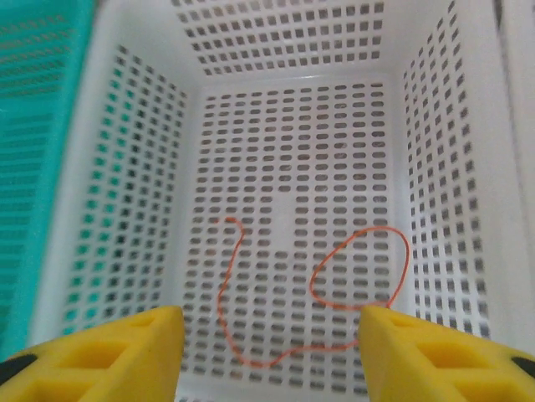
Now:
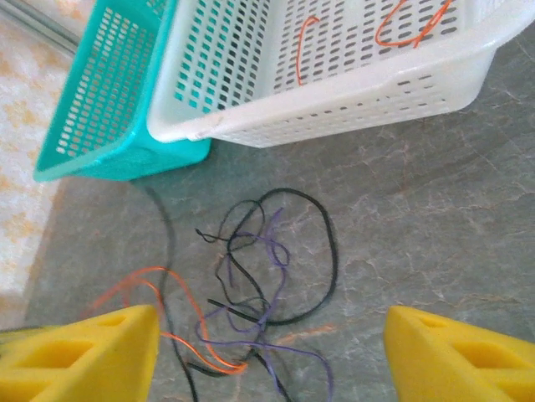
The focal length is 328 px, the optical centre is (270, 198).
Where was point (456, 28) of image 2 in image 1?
hidden
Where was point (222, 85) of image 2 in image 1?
hidden
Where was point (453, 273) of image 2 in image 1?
out of view
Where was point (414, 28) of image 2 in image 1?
[348, 289]
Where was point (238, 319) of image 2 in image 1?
out of view
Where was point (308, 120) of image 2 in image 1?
out of view
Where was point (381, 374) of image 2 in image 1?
out of view
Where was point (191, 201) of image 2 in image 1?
out of view
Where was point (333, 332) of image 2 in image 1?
out of view
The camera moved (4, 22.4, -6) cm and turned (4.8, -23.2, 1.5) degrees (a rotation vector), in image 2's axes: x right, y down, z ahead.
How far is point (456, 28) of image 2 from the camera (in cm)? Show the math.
In image 1: hidden, so can't triangulate
Depth ≈ 23.9 cm
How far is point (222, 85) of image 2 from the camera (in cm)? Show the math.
In image 1: hidden, so can't triangulate
Depth ≈ 31.6 cm
